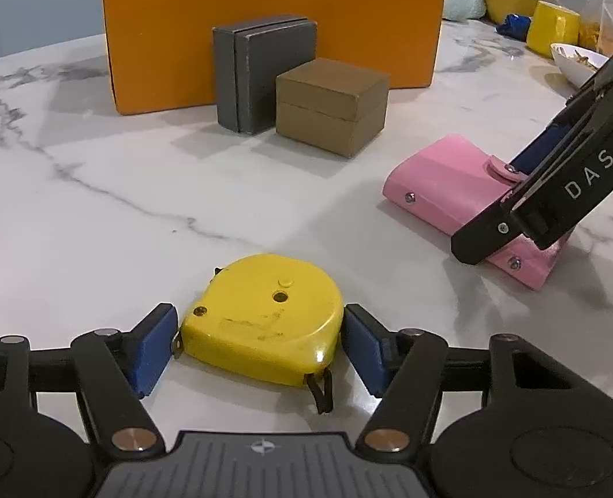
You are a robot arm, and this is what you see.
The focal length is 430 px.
distance camera pixel (325, 215)
Answer in a sentence.
Looking through the camera, pixel (325, 215) is about 9.0 inches away.
Find the distance between pixel (54, 168) and the camera. Answer in a sentence.
From where the picture was taken, pixel (54, 168) is about 9.7 inches away.
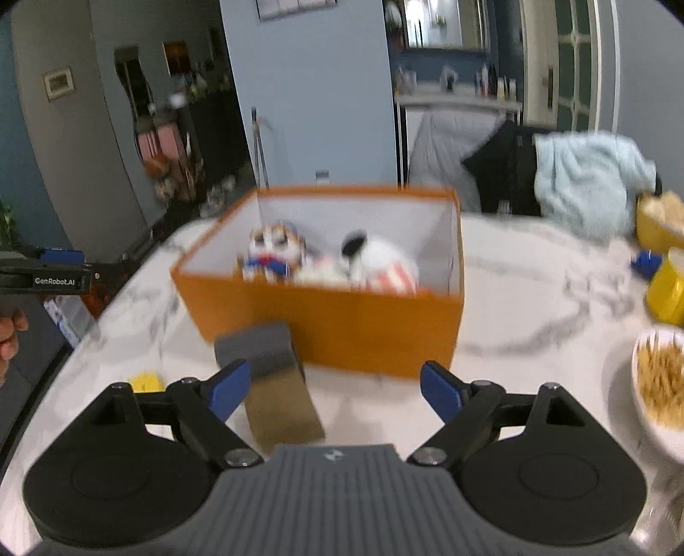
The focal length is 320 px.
distance camera pixel (154, 213)
Answer in a sentence.
Looking through the camera, pixel (154, 213) is about 97.0 inches away.
Find the distance between pixel (554, 143) and the camera. Answer in a sentence.
From where the picture was taken, pixel (554, 143) is about 20.3 inches away.
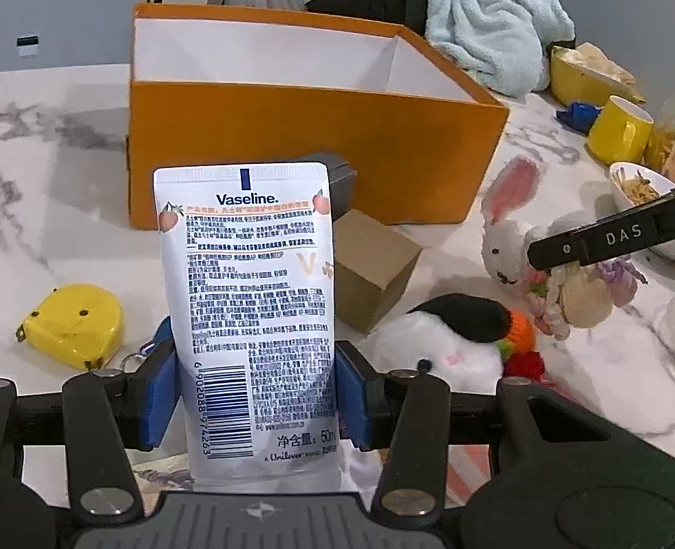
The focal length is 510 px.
distance camera pixel (448, 16)
Answer in a sentence.
Looking through the camera, pixel (448, 16) is about 31.7 inches away.
Find the distance between pixel (310, 364) and the camera. Answer in a sentence.
From where the picture was taken, pixel (310, 364) is about 5.5 inches away.
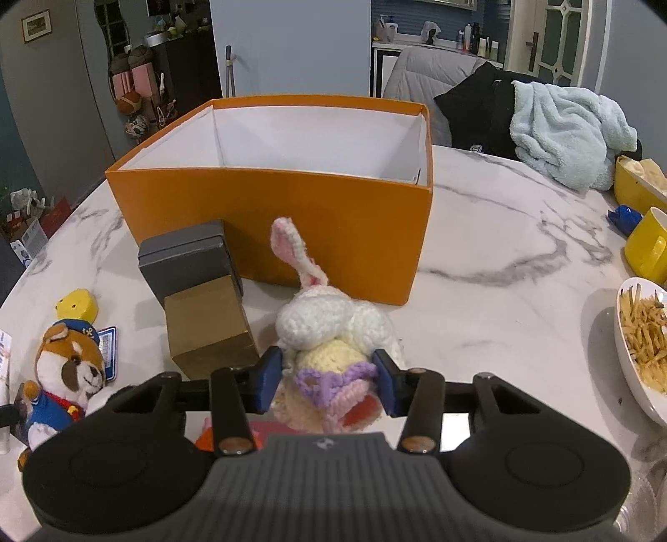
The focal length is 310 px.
distance camera pixel (538, 131)
Answer in a sentence.
Looking through the camera, pixel (538, 131) is about 17.5 inches away.
Find the distance between pixel (465, 474) and the camera. Answer in a sentence.
From where the picture was taken, pixel (465, 474) is about 1.8 inches away.
